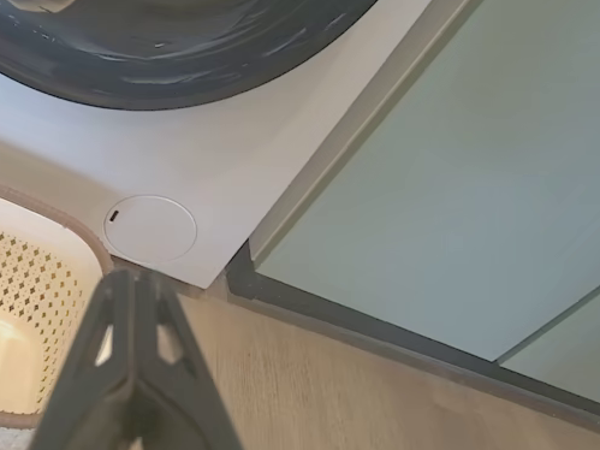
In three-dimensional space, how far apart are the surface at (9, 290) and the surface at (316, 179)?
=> 36.4cm
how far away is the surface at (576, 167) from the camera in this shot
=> 72.8cm
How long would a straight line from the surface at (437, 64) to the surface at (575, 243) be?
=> 33.3cm
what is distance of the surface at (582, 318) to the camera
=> 92.1cm
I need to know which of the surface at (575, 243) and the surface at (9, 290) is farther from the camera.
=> the surface at (575, 243)
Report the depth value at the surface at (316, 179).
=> 69.5cm
